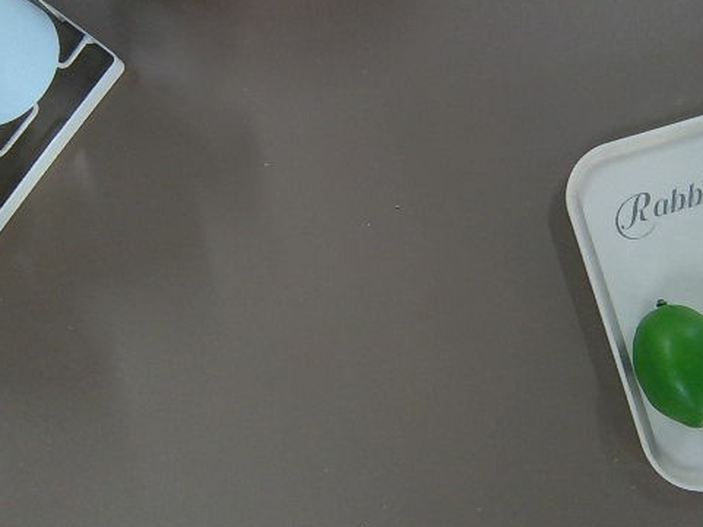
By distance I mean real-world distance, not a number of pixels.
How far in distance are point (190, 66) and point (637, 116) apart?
295 mm

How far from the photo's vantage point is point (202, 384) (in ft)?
1.44

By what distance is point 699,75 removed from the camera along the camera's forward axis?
1.426ft

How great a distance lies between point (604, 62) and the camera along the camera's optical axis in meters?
0.44

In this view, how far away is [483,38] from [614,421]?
0.26 metres

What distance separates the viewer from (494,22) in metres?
0.45

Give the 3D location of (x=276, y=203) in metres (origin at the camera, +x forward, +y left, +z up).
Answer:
(0.445, 0.049, 0.039)

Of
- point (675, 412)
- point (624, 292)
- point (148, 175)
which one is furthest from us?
point (148, 175)

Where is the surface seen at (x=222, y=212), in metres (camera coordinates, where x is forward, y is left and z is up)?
(0.447, 0.084, 0.033)

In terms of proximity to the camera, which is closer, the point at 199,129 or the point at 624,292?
the point at 624,292

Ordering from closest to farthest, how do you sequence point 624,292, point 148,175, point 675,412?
point 675,412 < point 624,292 < point 148,175

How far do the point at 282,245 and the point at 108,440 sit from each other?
0.17 m

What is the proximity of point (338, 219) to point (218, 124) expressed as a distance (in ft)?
0.33

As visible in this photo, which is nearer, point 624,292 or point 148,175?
point 624,292

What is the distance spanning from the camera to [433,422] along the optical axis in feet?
1.40

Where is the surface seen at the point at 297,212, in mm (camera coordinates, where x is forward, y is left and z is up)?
(444, 35, 33)

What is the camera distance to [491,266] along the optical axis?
43.3 cm

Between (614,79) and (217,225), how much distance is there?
0.904ft

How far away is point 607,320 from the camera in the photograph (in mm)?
419

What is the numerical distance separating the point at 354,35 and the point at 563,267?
20.4 cm

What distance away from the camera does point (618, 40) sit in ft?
1.44

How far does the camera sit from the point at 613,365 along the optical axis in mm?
423

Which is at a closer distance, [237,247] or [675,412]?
[675,412]
